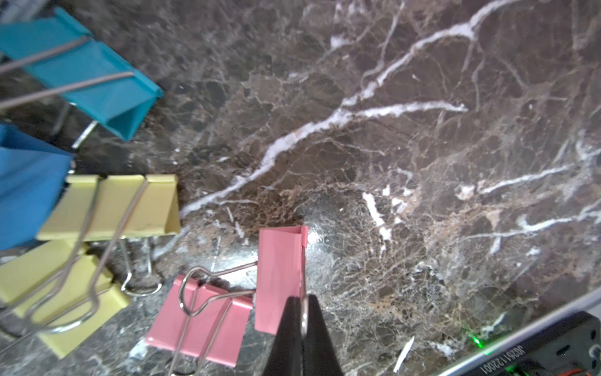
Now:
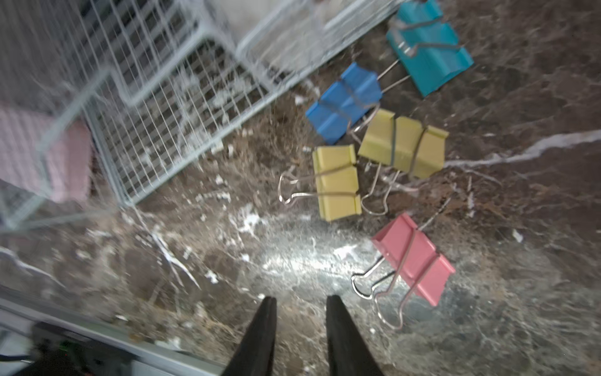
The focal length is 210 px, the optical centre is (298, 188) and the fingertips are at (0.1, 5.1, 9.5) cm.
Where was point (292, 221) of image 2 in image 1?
[50, 354]
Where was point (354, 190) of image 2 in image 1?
[108, 280]
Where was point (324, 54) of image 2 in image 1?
out of view
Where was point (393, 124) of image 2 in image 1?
[96, 192]
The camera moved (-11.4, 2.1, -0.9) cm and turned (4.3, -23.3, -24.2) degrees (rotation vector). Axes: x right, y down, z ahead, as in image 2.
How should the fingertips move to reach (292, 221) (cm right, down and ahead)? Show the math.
Same point in image 1: (50, 354)
Lens distortion: small
Without the rotation = (50, 354) rotated by (-4.3, 23.3, 24.2) degrees = (156, 251)
Shift in x = 156 - 292 = -136 px
Pixels from centre = 156 - 298 = -142 px
Depth = (focal length · move right - pixels from centre · move ahead) / shift = (210 · (-11.4) - (-142) · (-0.9)) / (-136) = (-2394 - 127.8) / (-136) = -2521.8 / (-136) = 18.5 cm
Right of the camera ≈ -0.5 cm
Down from the camera ≈ 2.7 cm
Offset = (right, down, depth) - fingertips = (-0.5, 2.7, 18.5) - (0.1, 5.1, 9.5) = (-0.6, -2.4, 9.0) cm
Between the fingers? no
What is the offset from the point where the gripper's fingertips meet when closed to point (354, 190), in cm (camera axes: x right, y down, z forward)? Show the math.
Same point in image 1: (108, 280)
Lens distortion: small
Without the rotation = (108, 280) rotated by (-4.3, 23.3, 24.2) degrees = (205, 222)
Shift in x = 205 - 354 = -149 px
Pixels from centre = 205 - 298 = -93 px
Depth = (focal length · move right - pixels from centre · move ahead) / shift = (210 · (-11.4) - (-93) · (-0.9)) / (-149) = (-2394 - 83.7) / (-149) = -2477.7 / (-149) = 16.6 cm
Right of the camera = (x - centre x) · depth / focal length = (354 - 298) · 16.6 / 210 = 4.4 cm
Down from the camera = (y - centre y) · depth / focal length = (190 - 188) · 16.6 / 210 = 0.2 cm
Offset = (right, down, depth) - fingertips = (4.4, 0.2, 16.6) - (0.1, 5.1, 9.5) = (4.3, -4.9, 7.1) cm
Between the fingers? no
